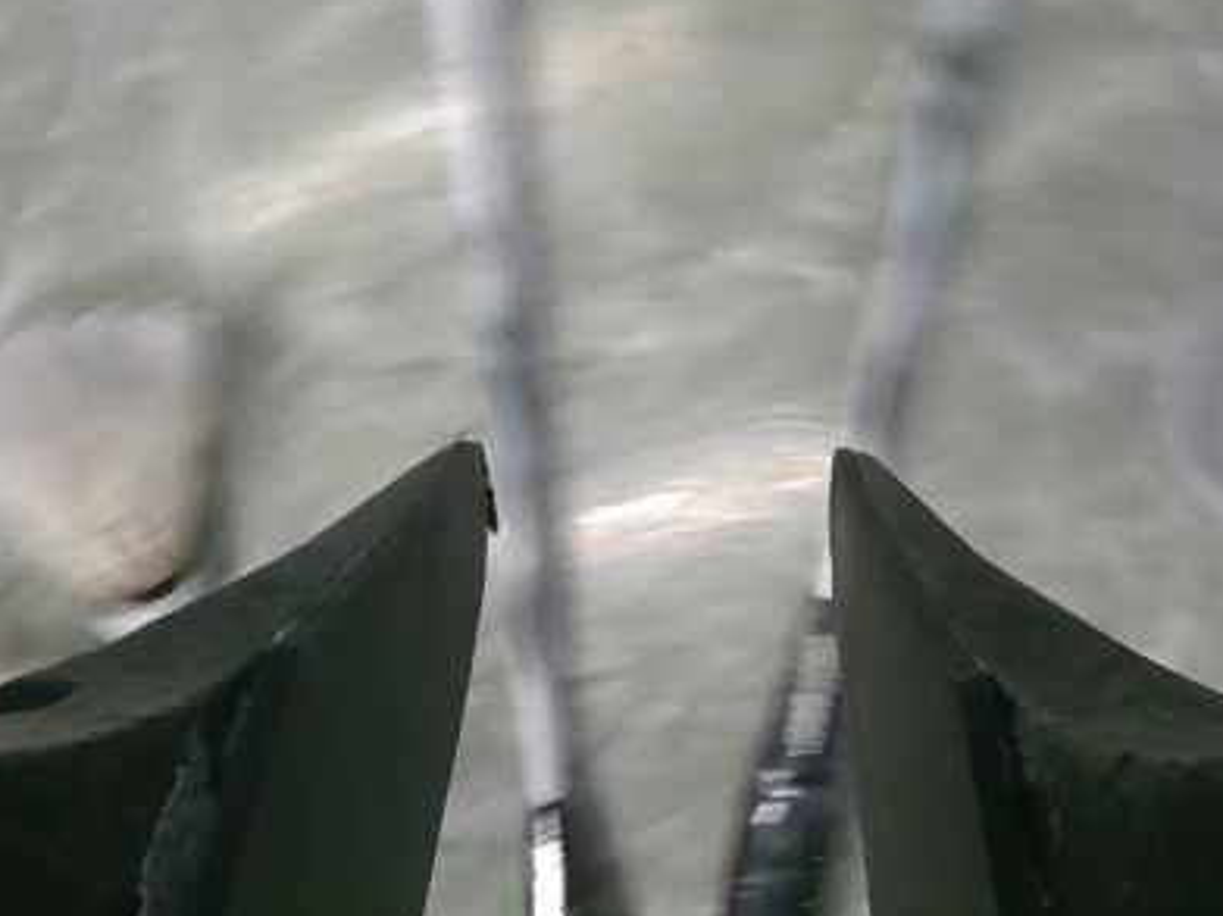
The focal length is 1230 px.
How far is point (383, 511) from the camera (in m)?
0.120
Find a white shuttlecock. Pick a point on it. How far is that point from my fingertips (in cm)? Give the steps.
Where the fingertips would meet: at (651, 477), depth ≈ 14.9 cm
White shuttlecock: at (70, 432), depth ≈ 33.6 cm
Forward = object depth - fingertip depth = 33.6 - 14.9 = 18.7 cm
Right of the fingertips ≈ -16.6 cm
Down from the fingertips ≈ 1.1 cm
Straight-line distance = √(forward² + right² + down²) = √(18.7² + (-16.6)² + 1.1²) = 25.0 cm
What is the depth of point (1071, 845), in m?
0.052
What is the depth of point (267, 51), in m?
0.290
